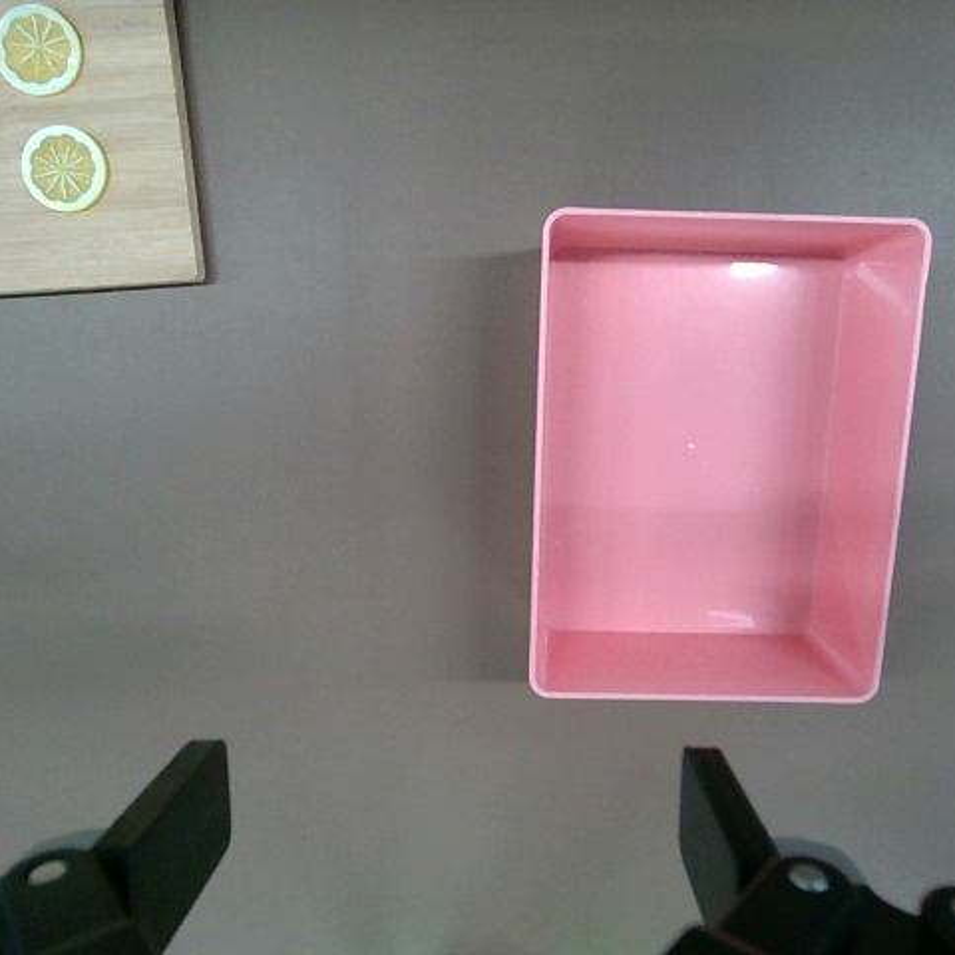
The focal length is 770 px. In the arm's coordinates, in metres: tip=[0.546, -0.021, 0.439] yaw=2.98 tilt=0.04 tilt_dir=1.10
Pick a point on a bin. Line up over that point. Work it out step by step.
Bin: pixel (568, 458)
Where the gripper would land: (499, 470)
Gap right in the image ≈ 0.052 m
Gap up in the image ≈ 0.009 m
Image right, in the arm's axes = (cos(yaw), sin(yaw)) = (cos(2.98), sin(2.98)) = (-0.987, 0.161)
Image up, in the arm's axes = (-sin(yaw), cos(yaw)) = (-0.161, -0.987)
Move = gap right × image right + gap up × image up = 0.052 × (-0.987, 0.161) + 0.009 × (-0.161, -0.987) = (-0.053, -0.001) m
New position = tip + move = (0.546, -0.021) + (-0.053, -0.001) = (0.493, -0.022) m
Distance to move = √((-0.053)² + (-0.001)²) = 0.053 m
Lined up to begin with (within 0.02 m)? 0.053 ≥ 0.02, so no
